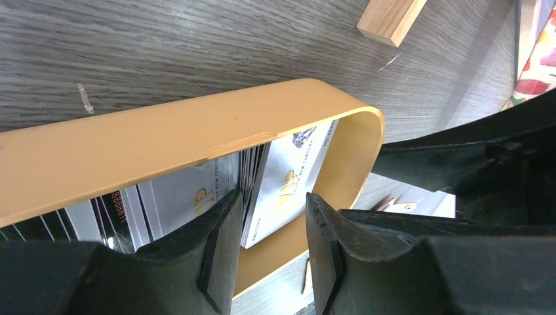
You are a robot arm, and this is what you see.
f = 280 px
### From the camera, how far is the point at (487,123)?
0.144 metres.

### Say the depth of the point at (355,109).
0.120 metres.

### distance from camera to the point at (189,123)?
0.093 metres.

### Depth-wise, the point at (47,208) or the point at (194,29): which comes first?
The point at (47,208).

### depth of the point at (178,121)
0.094 metres.

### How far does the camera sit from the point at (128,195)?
0.098 metres.

